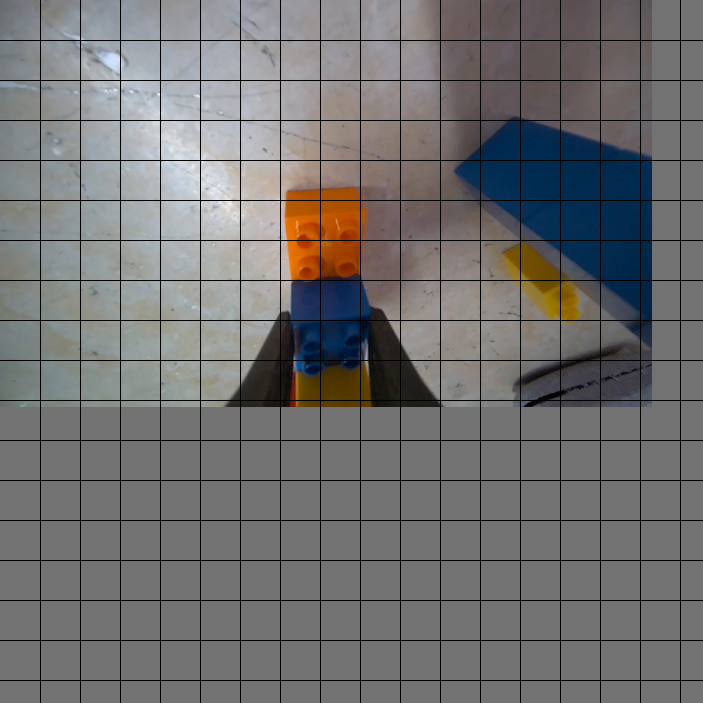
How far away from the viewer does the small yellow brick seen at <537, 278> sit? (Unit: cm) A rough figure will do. 12 cm.
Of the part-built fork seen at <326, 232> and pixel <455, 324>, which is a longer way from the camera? Pixel <455, 324>.
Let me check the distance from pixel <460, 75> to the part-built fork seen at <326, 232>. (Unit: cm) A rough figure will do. 8 cm.
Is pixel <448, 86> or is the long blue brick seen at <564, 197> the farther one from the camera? Pixel <448, 86>.
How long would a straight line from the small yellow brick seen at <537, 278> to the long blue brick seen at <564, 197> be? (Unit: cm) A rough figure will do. 8 cm.
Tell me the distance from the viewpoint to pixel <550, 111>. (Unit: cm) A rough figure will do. 10 cm.
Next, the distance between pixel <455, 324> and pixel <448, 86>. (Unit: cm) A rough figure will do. 16 cm.
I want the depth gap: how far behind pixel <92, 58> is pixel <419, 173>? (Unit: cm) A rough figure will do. 4 cm.
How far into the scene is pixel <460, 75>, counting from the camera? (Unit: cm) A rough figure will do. 9 cm.
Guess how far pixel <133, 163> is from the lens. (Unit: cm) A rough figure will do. 9 cm.
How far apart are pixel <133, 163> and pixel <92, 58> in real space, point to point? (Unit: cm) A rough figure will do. 3 cm.
